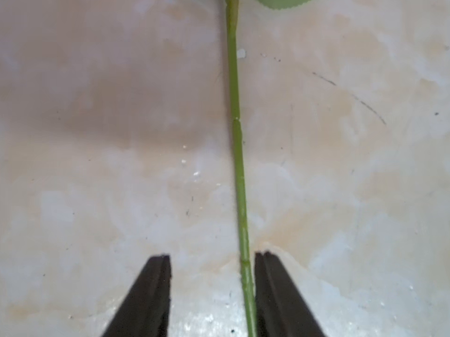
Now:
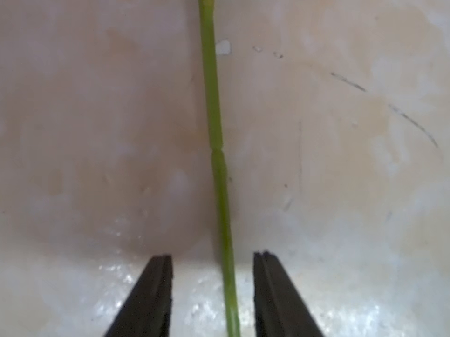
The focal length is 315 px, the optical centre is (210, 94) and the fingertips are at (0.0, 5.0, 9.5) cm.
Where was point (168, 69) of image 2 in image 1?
[204, 66]
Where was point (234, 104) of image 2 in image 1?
[247, 91]
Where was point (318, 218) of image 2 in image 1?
[304, 172]
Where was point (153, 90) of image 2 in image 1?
[193, 80]
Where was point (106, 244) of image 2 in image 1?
[159, 185]
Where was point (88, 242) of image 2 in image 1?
[146, 183]
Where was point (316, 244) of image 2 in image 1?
[302, 190]
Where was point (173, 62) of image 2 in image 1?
[207, 62]
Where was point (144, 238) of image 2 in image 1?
[184, 182]
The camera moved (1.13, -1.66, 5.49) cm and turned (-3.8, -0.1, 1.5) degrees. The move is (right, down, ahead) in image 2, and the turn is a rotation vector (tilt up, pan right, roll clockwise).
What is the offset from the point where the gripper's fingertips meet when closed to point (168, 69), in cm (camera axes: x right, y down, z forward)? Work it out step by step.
Match in image 1: (204, 66)
Lens distortion: small
Corrected for the turn = (204, 66) rotated by (3.8, 0.1, -1.5) degrees = (203, 45)
Shift in x = 203 - 168 = 35 px
Pixels from centre = 203 - 210 = -7 px
Depth = (focal length · move right - pixels from centre · move ahead) / shift = (315 · 1.13 - (-7) · 5.49) / 35 = (355.95 - (-38.43)) / 35 = 394.38 / 35 = 11.3 cm
Right of the camera = (x - centre x) · depth / focal length = (168 - 210) · 11.3 / 315 = -1.5 cm
Down from the camera = (y - centre y) · depth / focal length = (69 - 94) · 11.3 / 315 = -0.9 cm
Offset = (right, down, depth) - fingertips = (-1.5, -0.9, 11.3) - (0.0, 5.0, 9.5) = (-1.5, -5.9, 1.8) cm
Would closing now pinch that exact spot? no
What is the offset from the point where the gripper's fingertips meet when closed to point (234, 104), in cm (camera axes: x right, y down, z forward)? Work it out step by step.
Match in image 1: (247, 91)
Lens distortion: small
Corrected for the turn = (247, 91) rotated by (3.8, 0.1, -1.5) degrees = (247, 69)
Shift in y = 69 - 104 = -35 px
Pixels from centre = 69 - 94 = -25 px
Depth = (focal length · move down - pixels from centre · move ahead) / shift = (315 · (-1.66) - (-25) · 5.49) / (-35) = (-522.9 - (-137.25)) / (-35) = -385.65 / (-35) = 11.0 cm
Right of the camera = (x - centre x) · depth / focal length = (234 - 210) · 11.0 / 315 = 0.8 cm
Down from the camera = (y - centre y) · depth / focal length = (104 - 94) · 11.0 / 315 = 0.3 cm
Offset = (right, down, depth) - fingertips = (0.8, 0.3, 11.0) - (0.0, 5.0, 9.5) = (0.8, -4.7, 1.5) cm
Would closing now pinch that exact spot? no
